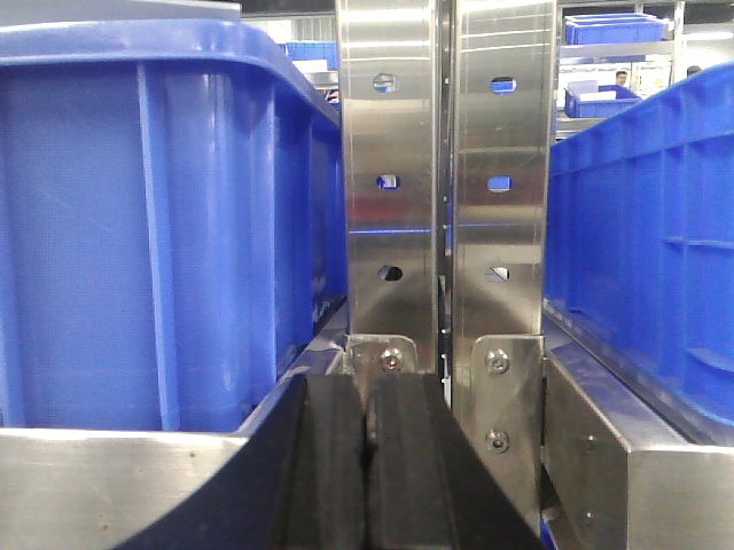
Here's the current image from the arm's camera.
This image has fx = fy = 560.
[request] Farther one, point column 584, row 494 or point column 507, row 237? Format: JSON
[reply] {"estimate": "point column 507, row 237"}
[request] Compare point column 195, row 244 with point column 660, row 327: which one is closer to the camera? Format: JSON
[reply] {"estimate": "point column 195, row 244"}
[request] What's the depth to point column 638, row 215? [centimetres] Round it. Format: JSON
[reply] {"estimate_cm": 35}
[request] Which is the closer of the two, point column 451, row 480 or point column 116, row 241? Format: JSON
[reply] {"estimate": "point column 451, row 480"}
